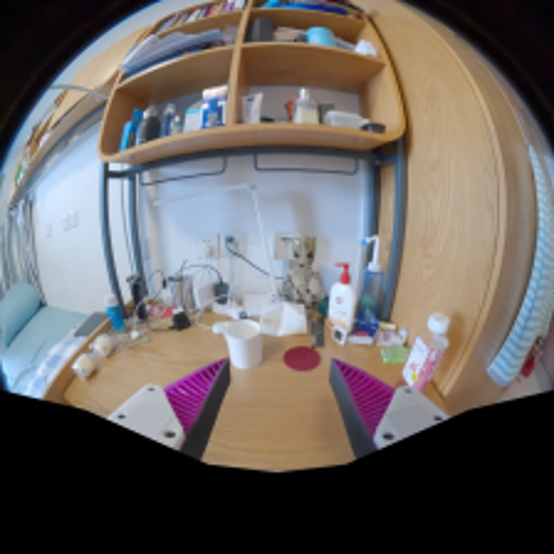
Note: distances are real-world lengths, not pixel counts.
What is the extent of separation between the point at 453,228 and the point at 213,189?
0.667m

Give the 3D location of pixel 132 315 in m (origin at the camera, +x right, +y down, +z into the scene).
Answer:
(-0.503, 0.135, 0.616)

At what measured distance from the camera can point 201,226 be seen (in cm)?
69.4

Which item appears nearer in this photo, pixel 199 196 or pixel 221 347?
pixel 221 347

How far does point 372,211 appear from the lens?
637 millimetres

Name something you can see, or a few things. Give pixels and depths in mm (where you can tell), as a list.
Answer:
- round dark red coaster (302,359): 474 mm
- white bottle (342,302): 529 mm
- wooden desk (273,409): 344 mm
- white cup (243,347): 419 mm
- bed (38,347)
- red cap (345,268): 516 mm

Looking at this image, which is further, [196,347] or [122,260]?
[122,260]

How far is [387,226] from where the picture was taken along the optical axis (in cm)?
59.5

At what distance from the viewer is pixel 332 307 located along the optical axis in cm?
55.8

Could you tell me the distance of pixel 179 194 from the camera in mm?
656

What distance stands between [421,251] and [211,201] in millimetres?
640

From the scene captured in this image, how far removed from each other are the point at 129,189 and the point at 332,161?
70.6 cm

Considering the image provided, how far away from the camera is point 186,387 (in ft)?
0.345

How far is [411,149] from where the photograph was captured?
15.67 inches

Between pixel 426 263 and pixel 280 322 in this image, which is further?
pixel 280 322

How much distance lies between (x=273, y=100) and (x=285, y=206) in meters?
0.387

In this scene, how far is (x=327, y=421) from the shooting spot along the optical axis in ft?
1.015

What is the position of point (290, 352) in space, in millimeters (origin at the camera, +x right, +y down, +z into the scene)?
(31, 183, 499)
